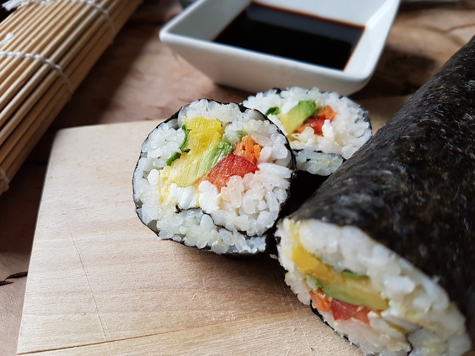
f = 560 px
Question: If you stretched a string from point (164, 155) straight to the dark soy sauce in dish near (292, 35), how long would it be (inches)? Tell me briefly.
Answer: Straight line: 4.1 in.

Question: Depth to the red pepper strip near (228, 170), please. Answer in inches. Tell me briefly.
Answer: It's roughly 6.3 in from the lens.

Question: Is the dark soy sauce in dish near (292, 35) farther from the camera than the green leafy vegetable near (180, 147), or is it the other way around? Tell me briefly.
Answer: The dark soy sauce in dish is deeper.

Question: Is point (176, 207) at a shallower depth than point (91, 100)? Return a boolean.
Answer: True

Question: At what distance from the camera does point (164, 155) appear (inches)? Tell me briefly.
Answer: The depth is 6.5 in.

